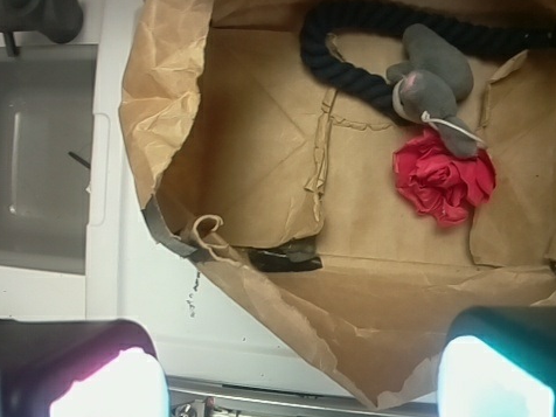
Seen from the camera, the point at (168, 208) lies at a depth of 145 mm.
From the lens, the red cloth ball near (442, 181) is about 217 mm away.
The distance separating the red cloth ball near (442, 181) and the point at (157, 20) is roughly 168 mm.
From the lens, the point at (157, 20) is about 161 mm away.
The direct distance between the point at (291, 284) and the point at (16, 7) works out to 277 mm.
